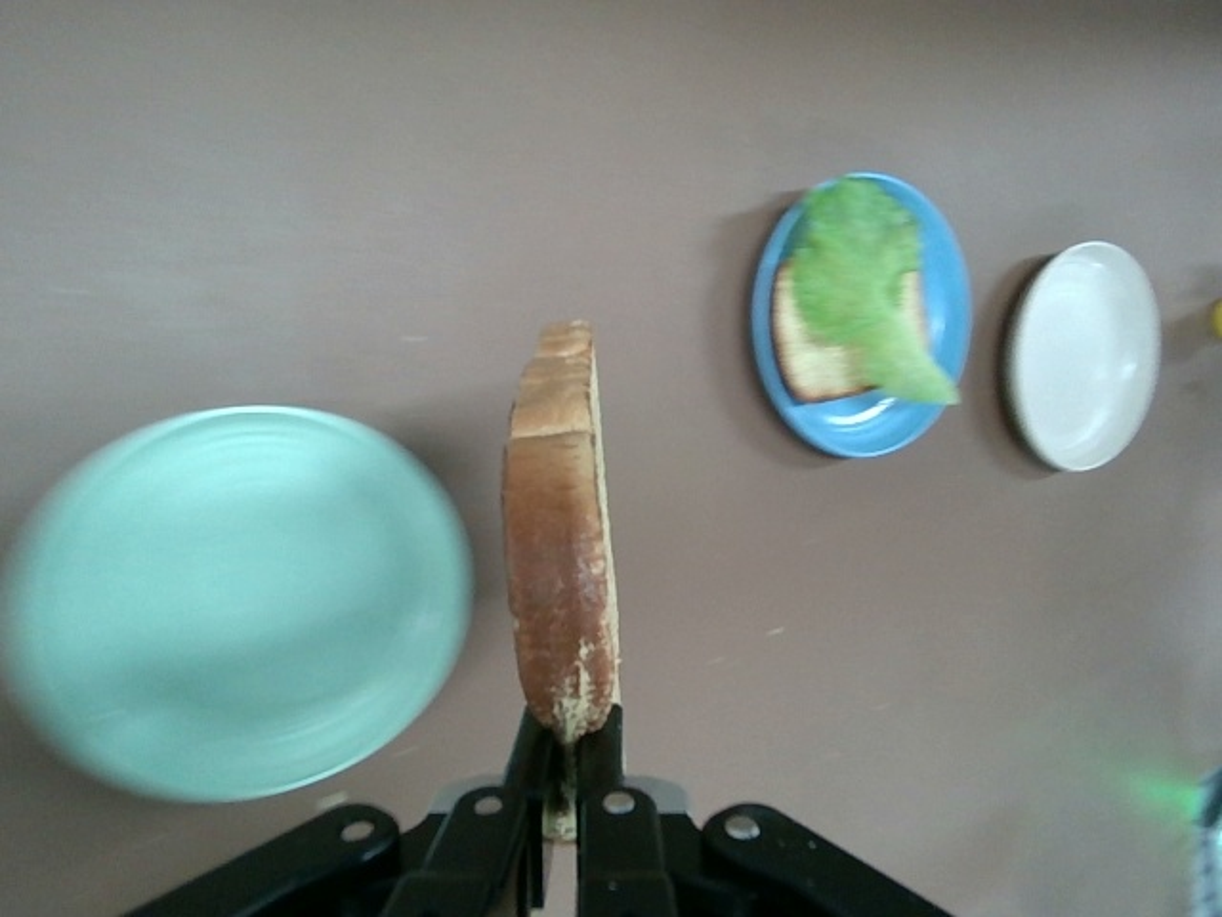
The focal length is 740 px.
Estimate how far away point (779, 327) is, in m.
0.498
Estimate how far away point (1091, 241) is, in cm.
68.0
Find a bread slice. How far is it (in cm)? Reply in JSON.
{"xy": [821, 371], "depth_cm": 51.7}
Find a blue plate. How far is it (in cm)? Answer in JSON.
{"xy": [239, 591], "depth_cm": 38.1}
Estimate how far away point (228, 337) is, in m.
0.372
